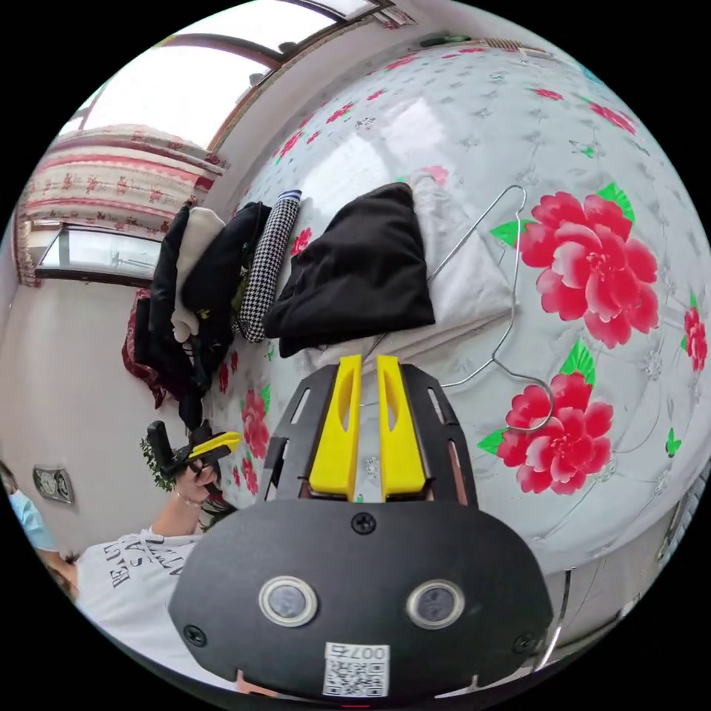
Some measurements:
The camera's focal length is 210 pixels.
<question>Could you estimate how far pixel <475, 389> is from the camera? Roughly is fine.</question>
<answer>Depth: 0.23 m.</answer>
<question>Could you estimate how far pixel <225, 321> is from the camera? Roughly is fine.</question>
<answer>Depth: 0.57 m.</answer>
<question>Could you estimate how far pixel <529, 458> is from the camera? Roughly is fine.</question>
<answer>Depth: 0.18 m.</answer>
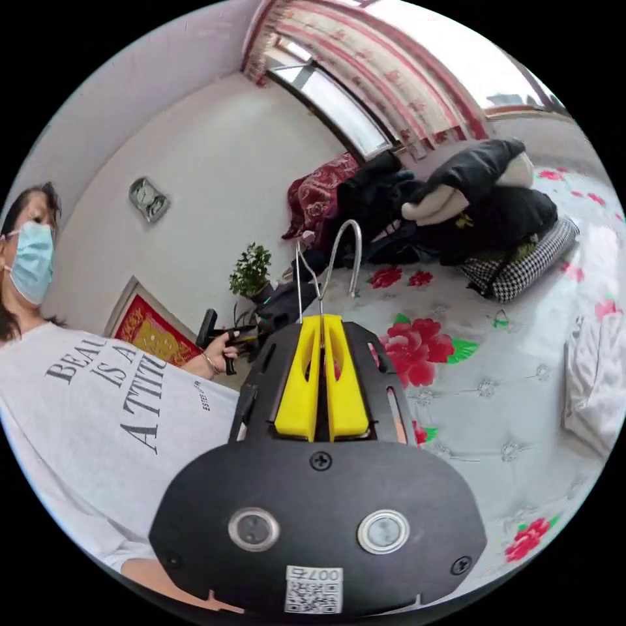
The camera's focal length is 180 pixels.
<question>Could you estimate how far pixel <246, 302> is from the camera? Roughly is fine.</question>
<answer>Depth: 1.83 m.</answer>
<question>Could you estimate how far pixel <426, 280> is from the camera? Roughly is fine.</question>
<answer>Depth: 0.56 m.</answer>
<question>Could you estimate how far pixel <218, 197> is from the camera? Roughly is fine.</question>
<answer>Depth: 1.50 m.</answer>
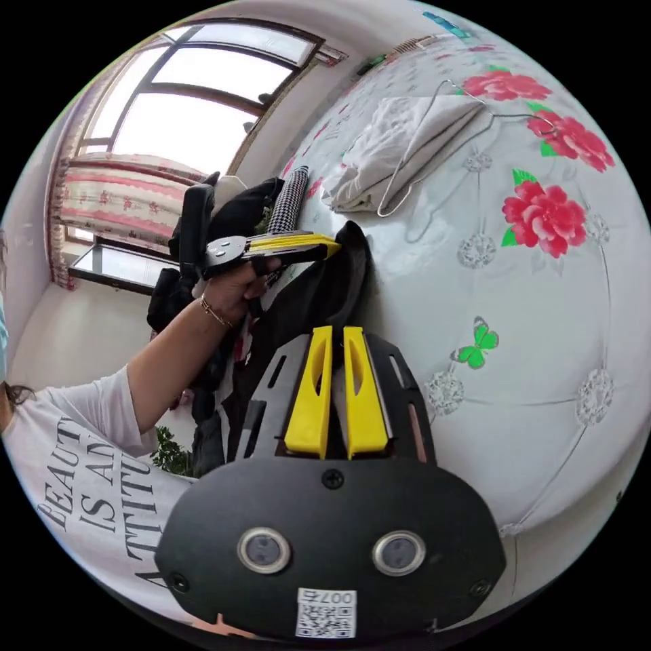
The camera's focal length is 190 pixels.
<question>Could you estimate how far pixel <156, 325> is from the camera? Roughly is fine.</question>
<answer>Depth: 0.60 m.</answer>
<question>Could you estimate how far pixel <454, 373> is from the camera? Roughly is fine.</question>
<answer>Depth: 0.13 m.</answer>
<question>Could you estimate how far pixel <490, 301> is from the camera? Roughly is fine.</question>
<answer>Depth: 0.12 m.</answer>
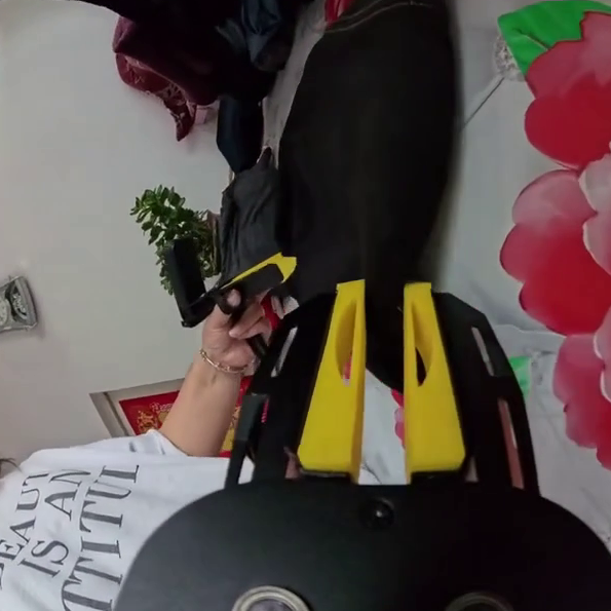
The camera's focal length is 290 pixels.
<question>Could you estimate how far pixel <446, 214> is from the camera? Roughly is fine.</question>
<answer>Depth: 0.16 m.</answer>
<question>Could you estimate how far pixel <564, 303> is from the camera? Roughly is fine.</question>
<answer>Depth: 0.09 m.</answer>
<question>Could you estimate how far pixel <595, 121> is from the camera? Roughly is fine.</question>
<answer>Depth: 0.06 m.</answer>
